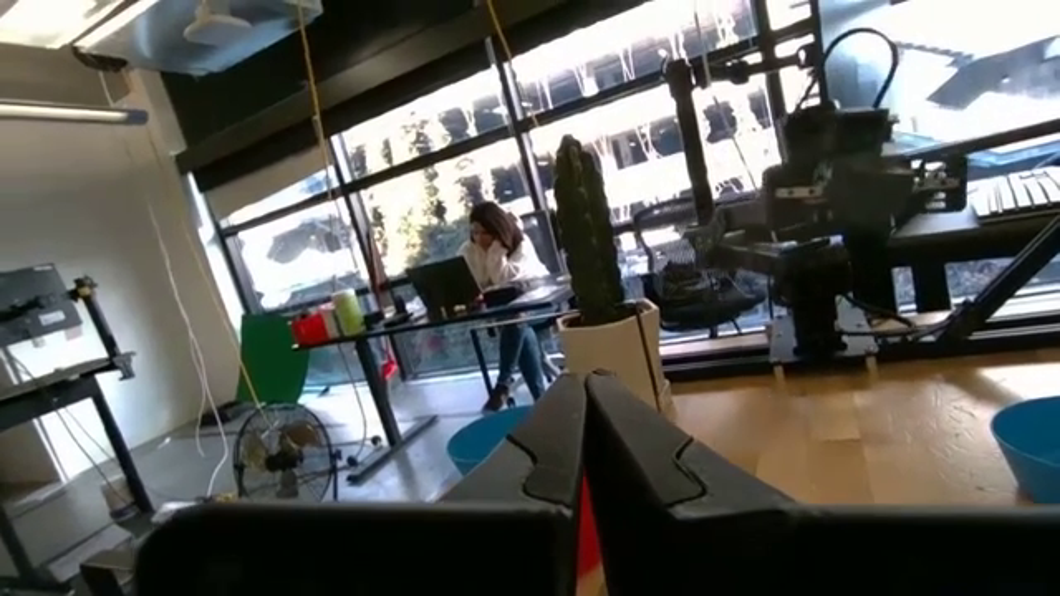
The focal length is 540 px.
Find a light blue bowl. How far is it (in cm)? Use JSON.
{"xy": [1024, 427], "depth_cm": 42.4}
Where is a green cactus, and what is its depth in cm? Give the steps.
Position in the image: (583, 212)
Edge pixels: (560, 235), (609, 225)
Apparent size = sqrt((609 - 560)**2 + (235 - 225)**2) = 50 px
Physical size ~ 6.2 cm
Distance = focal length * physical size / apparent size = 540 * 6.2 / 50 = 67.0 cm
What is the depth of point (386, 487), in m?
2.656
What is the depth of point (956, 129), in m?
2.688
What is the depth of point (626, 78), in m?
3.143
